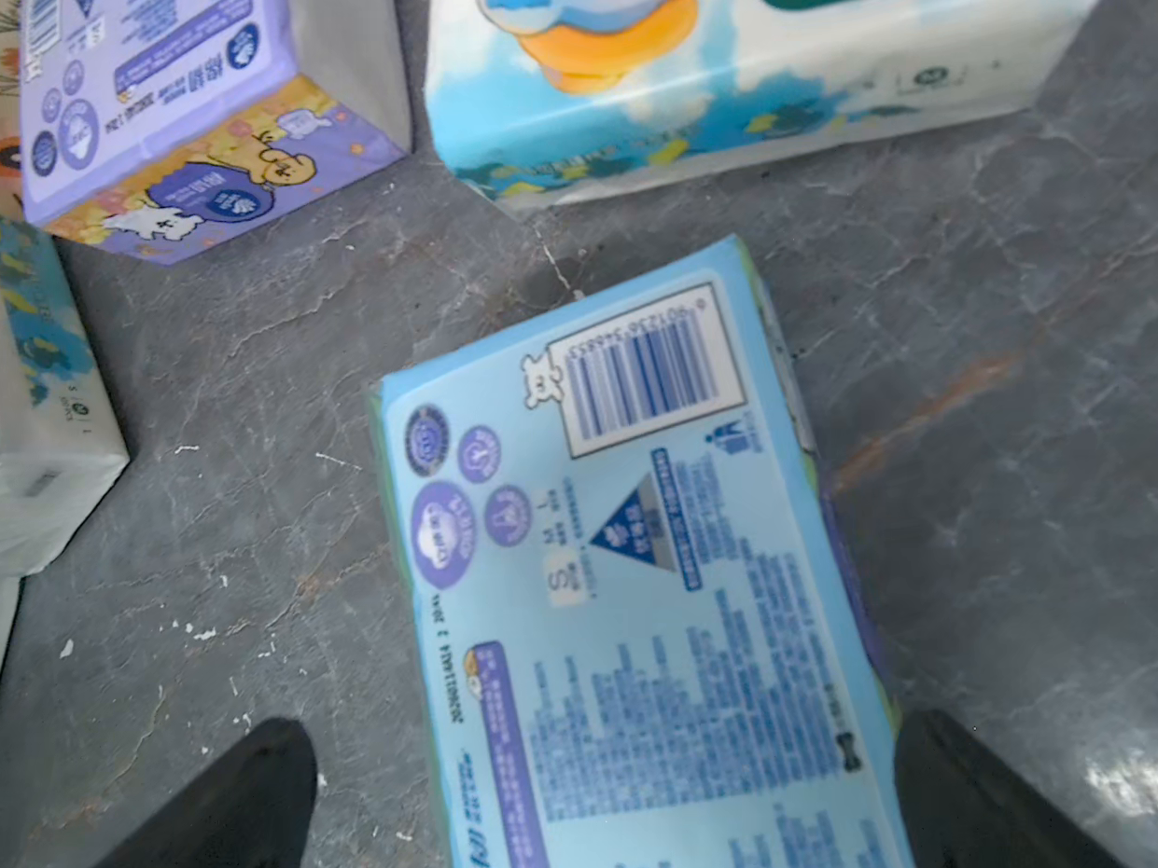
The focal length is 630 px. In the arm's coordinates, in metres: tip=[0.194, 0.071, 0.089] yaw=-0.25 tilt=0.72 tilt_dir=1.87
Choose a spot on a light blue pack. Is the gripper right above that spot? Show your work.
Light blue pack: at (662, 708)
Where the gripper would land: (664, 693)
Gap right in the picture ≈ 0.000 m
Gap up in the picture ≈ -0.003 m
Picture right, in the arm's axes = (cos(yaw), sin(yaw)) = (cos(-0.25), sin(-0.25)) = (0.969, -0.247)
Picture up, in the arm's axes = (-sin(yaw), cos(yaw)) = (0.247, 0.969)
Move = gap right · picture right + gap up · picture up = 0.000 · (0.969, -0.247) + (-0.003) · (0.247, 0.969) = (-0.001, -0.003) m
Target = tip + move = (0.194, 0.071) + (-0.001, -0.003) = (0.193, 0.068) m
Distance to move = √((-0.001)² + (-0.003)²) = 0.003 m
Lined up (within 0.02 m)? 0.003 < 0.02, so yes
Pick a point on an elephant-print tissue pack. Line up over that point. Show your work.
Elephant-print tissue pack: at (706, 1)
Where the gripper would land: (664, 693)
Gap right in the picture ≈ 0.010 m
Gap up in the picture ≈ 0.130 m
Picture right, in the arm's axes = (cos(yaw), sin(yaw)) = (cos(-0.25), sin(-0.25)) = (0.969, -0.247)
Picture up, in the arm's axes = (-sin(yaw), cos(yaw)) = (0.247, 0.969)
Move = gap right · picture right + gap up · picture up = 0.010 · (0.969, -0.247) + 0.130 · (0.247, 0.969) = (0.042, 0.123) m
Target = tip + move = (0.194, 0.071) + (0.042, 0.123) = (0.236, 0.194) m
Distance to move = √(0.042² + 0.123²) = 0.130 m
Lined up already (within 0.02 m)? 0.130 ≥ 0.02, so no
